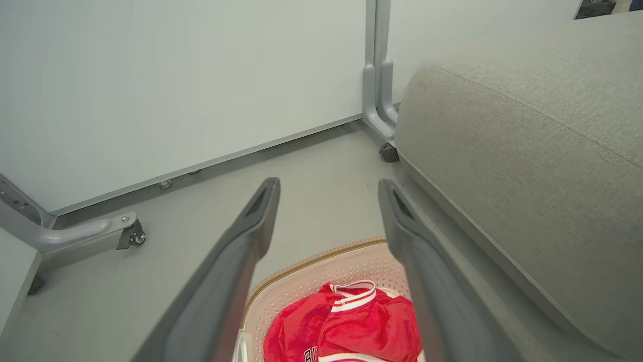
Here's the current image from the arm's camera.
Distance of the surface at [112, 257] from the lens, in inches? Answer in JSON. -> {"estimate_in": 23.1}
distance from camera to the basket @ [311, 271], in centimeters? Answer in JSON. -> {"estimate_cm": 39.3}
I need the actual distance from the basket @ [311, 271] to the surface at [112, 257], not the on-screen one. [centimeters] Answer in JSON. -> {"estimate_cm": 54.0}
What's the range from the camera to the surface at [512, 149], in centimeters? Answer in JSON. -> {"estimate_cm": 34.1}
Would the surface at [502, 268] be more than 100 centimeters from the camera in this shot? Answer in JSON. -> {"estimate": false}
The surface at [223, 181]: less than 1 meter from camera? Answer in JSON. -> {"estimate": true}
